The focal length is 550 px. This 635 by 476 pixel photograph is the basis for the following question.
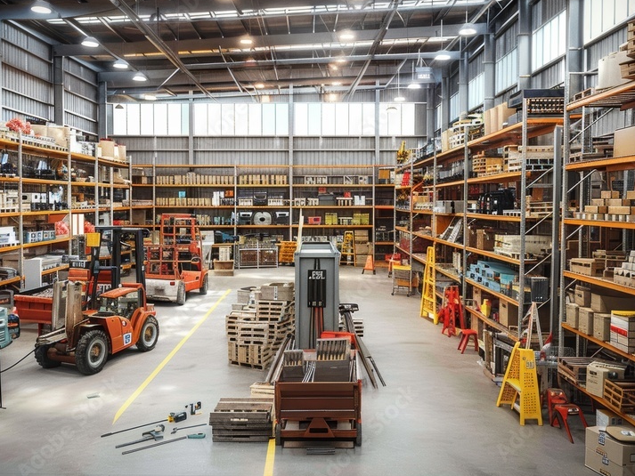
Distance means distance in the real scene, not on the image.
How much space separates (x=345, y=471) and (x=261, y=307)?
16.6ft

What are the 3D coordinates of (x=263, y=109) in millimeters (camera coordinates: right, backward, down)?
(-2688, -27123, -6315)

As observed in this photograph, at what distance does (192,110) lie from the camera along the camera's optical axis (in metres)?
26.8

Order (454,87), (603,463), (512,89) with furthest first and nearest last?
1. (454,87)
2. (512,89)
3. (603,463)

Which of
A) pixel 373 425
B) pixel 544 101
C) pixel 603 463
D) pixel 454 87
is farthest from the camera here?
pixel 454 87

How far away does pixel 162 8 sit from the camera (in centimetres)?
1635

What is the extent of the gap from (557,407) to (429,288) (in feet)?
25.3

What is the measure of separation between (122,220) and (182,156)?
451 cm

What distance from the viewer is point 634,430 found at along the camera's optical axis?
20.6ft

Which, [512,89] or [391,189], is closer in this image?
[512,89]

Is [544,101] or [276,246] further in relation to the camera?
[276,246]

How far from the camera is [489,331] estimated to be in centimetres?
1023

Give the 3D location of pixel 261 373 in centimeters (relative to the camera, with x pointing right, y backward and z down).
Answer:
(-100, -974, 239)

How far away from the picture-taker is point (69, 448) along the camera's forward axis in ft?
21.4

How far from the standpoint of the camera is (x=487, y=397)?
8605mm

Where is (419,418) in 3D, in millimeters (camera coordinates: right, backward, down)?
(1384, -7646, 2474)

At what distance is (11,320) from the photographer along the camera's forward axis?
11782mm

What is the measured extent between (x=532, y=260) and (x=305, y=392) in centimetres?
487

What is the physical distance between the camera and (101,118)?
2553 cm

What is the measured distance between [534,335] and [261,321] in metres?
4.80

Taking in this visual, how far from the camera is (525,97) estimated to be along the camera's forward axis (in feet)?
31.8

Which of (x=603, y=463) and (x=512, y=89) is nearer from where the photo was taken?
(x=603, y=463)

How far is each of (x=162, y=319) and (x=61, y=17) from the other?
980 centimetres
